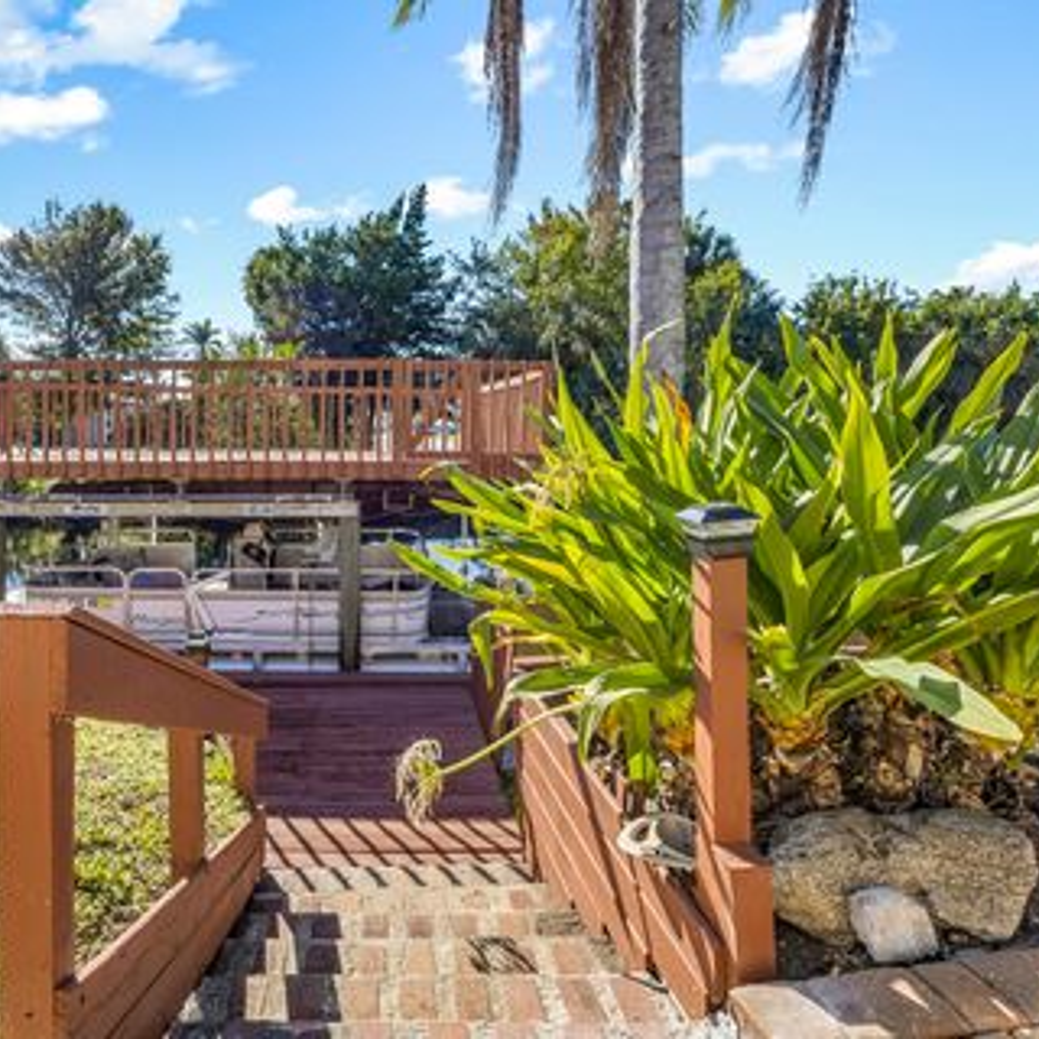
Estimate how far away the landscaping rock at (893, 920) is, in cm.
177.2
